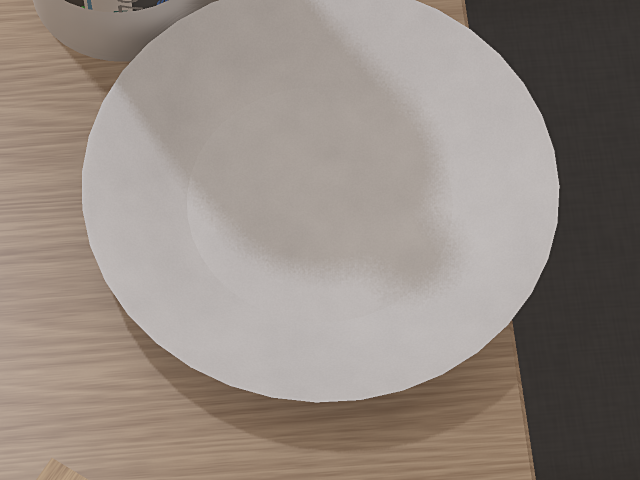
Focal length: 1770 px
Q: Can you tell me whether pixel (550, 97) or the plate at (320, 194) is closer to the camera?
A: the plate at (320, 194)
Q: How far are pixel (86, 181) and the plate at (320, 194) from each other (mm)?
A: 102 millimetres
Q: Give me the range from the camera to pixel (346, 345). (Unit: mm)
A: 733 millimetres
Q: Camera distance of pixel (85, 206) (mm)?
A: 743 millimetres
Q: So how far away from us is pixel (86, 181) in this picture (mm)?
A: 748 millimetres
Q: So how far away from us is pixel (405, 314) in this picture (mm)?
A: 743 millimetres
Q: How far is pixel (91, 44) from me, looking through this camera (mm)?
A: 794 millimetres
